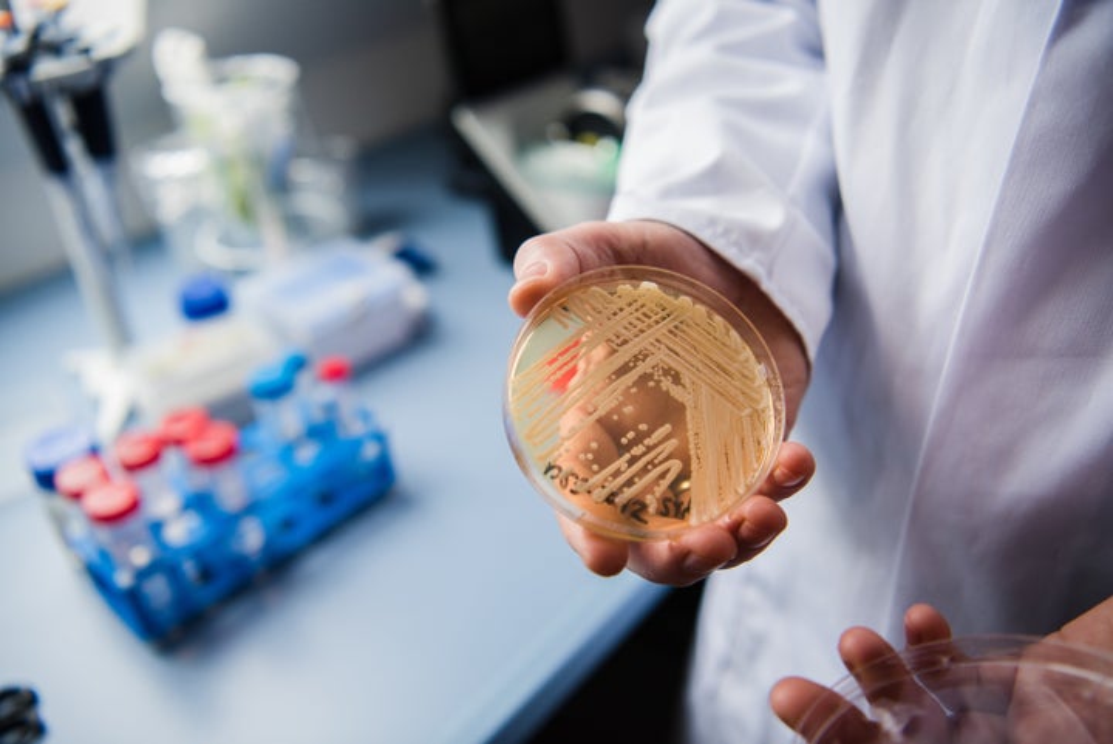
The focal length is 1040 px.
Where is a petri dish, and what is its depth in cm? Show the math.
Pixel: (640, 402)
Edge pixels: (520, 331), (767, 474)
Apparent size = sqrt((767 - 520)**2 + (474 - 331)**2) = 285 px
Physical size ~ 9.6 cm
Distance = focal length * physical size / apparent size = 1040 * 9.6 / 285 = 35.0 cm
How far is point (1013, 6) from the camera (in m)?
0.33
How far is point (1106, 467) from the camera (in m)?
0.34
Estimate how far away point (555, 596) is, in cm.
44.7
